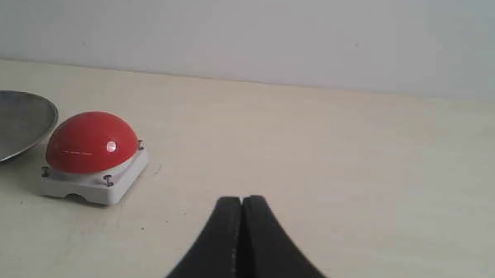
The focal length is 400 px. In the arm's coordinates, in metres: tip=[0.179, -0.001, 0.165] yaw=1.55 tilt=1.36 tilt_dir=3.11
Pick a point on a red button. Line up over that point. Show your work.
Red button: at (93, 141)
Where the gripper would land: below the picture
Error right in the picture ≈ -0.132 m
Error up in the picture ≈ 0.236 m
Picture right, in the arm's axes = (cos(yaw), sin(yaw)) = (cos(1.55), sin(1.55)) = (0.021, 1.000)
Picture up, in the arm's axes = (-sin(yaw), cos(yaw)) = (-1.000, 0.021)
Move = error right × picture right + error up × picture up = -0.132 × (0.021, 1.000) + 0.236 × (-1.000, 0.021) = (-0.239, -0.127) m
Target = tip + move = (0.179, -0.001) + (-0.239, -0.127) = (-0.060, -0.128) m
Distance to move = √((-0.239)² + (-0.127)²) = 0.271 m
Lined up before the move (within 0.02 m)? 0.271 ≥ 0.02, so no
